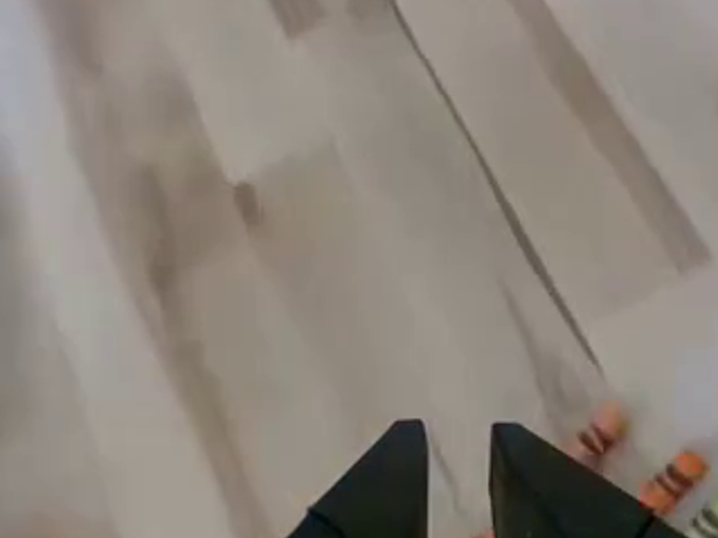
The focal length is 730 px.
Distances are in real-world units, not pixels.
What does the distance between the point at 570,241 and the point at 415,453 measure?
0.150m

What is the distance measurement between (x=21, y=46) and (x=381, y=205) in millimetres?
208

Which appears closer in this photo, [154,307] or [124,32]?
[154,307]

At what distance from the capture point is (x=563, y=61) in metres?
0.244

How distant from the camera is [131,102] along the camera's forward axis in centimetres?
31.5

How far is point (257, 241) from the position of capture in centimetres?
27.0

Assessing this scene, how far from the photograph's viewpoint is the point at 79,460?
272mm

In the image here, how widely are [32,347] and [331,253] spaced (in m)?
0.134

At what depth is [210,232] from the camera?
0.279 m

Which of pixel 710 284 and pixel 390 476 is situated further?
pixel 710 284

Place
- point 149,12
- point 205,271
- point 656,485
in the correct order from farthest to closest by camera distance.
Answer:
point 149,12 → point 205,271 → point 656,485

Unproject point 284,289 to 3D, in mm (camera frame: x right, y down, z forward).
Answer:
(-26, 8, 260)

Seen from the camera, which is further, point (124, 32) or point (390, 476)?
point (124, 32)

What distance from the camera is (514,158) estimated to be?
241 millimetres

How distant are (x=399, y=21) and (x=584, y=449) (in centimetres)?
16.6

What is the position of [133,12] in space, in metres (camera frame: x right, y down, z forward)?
(-0.097, -0.111, 0.330)

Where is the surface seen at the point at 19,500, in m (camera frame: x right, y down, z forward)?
(-0.130, 0.089, 0.278)

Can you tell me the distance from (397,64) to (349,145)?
0.034 meters

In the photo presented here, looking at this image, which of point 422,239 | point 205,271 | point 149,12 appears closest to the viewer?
point 422,239

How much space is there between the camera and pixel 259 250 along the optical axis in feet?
0.881

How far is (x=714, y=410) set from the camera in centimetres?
19.5

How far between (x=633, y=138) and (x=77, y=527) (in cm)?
23.5

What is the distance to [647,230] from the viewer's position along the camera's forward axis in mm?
217
